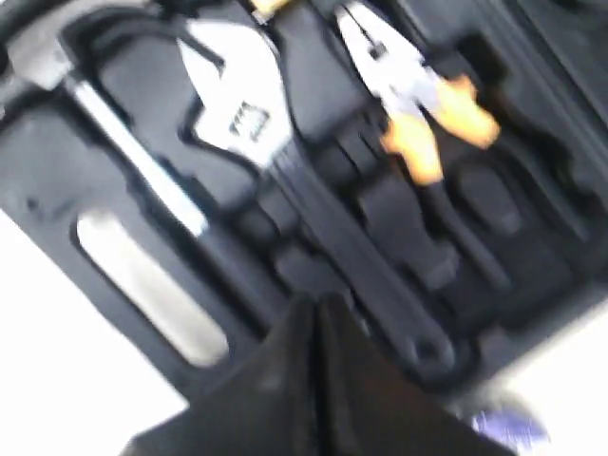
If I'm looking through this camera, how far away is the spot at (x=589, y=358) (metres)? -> About 0.246 m.
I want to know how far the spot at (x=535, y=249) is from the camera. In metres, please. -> About 0.219 m.
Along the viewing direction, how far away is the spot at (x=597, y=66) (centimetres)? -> About 19.4 cm.
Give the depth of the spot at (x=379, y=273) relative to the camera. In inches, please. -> About 8.2 in.
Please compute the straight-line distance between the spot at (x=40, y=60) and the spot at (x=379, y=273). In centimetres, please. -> About 17.3 cm.
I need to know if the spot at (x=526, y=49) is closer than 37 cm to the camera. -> Yes.
